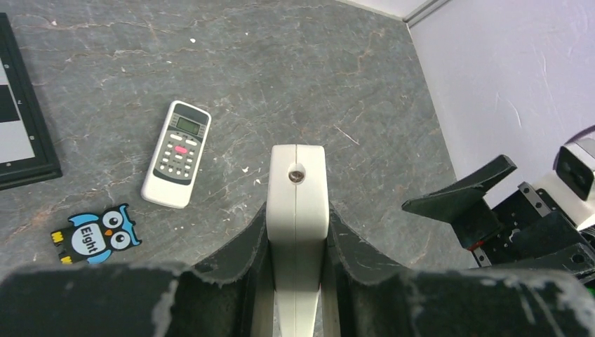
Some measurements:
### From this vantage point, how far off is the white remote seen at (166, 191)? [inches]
13.9 inches

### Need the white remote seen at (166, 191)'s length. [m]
0.133 metres

